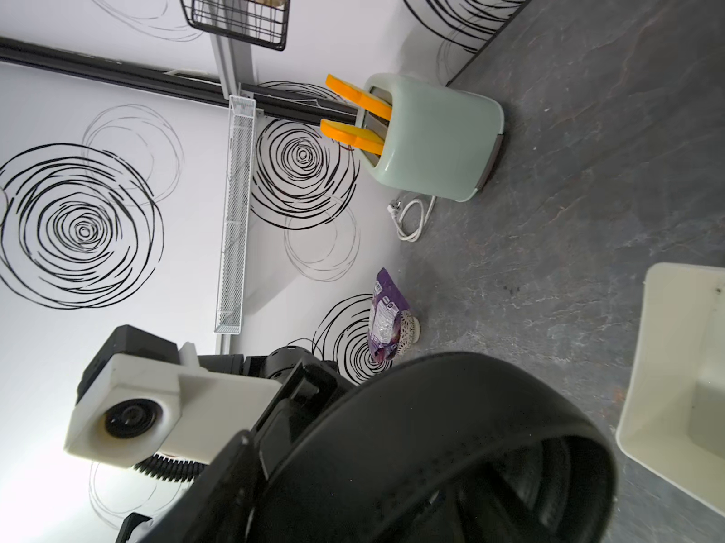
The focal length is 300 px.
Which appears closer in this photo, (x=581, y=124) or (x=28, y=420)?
(x=581, y=124)

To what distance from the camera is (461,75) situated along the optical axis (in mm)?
577

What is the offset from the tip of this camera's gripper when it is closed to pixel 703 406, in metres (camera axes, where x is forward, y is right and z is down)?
(0.149, 0.267, 0.047)

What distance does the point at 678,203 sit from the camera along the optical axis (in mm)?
256

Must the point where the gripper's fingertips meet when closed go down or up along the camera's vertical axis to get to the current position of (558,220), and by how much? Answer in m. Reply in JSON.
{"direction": "up", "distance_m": 0.106}

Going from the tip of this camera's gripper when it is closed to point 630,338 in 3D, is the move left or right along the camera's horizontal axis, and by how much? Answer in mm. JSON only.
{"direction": "right", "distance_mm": 244}

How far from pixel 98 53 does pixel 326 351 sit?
76.7 cm

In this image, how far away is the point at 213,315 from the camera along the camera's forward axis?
0.69 metres

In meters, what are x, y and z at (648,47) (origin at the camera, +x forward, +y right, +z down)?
(0.285, 0.258, -0.190)

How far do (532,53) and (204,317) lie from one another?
745 millimetres

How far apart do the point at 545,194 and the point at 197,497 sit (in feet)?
1.40

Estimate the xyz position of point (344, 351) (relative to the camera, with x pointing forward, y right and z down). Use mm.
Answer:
(797, -48, 197)

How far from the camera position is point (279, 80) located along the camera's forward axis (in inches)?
26.85

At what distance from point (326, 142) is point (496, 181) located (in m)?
0.44

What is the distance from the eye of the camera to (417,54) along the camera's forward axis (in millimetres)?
578

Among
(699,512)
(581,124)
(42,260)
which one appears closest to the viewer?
(699,512)

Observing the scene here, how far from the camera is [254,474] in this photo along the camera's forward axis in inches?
3.05

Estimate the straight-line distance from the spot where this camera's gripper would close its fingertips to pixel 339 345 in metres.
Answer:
0.71

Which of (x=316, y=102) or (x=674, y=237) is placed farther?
(x=316, y=102)

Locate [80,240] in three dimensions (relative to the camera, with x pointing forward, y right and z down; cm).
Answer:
(62.0, -59.1, -6.1)

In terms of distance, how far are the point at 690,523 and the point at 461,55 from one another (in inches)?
25.49

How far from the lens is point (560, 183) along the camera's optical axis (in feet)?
1.18

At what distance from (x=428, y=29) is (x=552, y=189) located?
349 millimetres

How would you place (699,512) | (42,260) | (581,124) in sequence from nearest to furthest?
(699,512)
(581,124)
(42,260)

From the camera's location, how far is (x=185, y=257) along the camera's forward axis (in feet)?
2.24

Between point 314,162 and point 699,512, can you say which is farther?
point 314,162

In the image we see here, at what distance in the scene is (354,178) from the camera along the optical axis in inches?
30.38
